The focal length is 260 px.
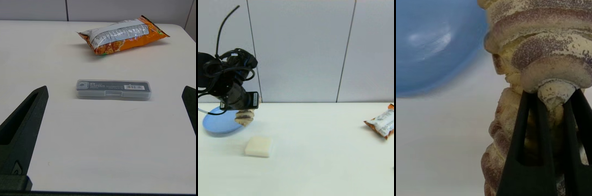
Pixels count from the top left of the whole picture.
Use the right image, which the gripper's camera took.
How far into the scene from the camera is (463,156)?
26.3cm

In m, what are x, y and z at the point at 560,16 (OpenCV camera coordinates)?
(0.023, -0.028, 0.088)

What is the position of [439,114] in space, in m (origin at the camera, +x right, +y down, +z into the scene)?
(-0.051, 0.016, 0.265)

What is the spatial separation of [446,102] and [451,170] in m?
0.066

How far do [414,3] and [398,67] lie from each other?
0.206 ft

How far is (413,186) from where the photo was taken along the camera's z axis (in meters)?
0.270

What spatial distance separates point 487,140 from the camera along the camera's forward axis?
10.21 inches

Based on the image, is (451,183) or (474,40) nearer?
(474,40)

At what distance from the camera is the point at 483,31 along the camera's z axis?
0.240 metres

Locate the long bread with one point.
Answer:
(553,22)

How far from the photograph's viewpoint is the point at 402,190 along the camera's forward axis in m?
0.272

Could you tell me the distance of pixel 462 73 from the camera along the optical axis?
10.28 inches

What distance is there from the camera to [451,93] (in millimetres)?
263

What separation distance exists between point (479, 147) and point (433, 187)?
6.1cm

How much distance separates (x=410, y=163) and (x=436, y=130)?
0.041 metres

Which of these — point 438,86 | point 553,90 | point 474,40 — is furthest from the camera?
point 438,86

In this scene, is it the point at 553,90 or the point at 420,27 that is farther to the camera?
the point at 420,27

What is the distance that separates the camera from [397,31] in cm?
26.4
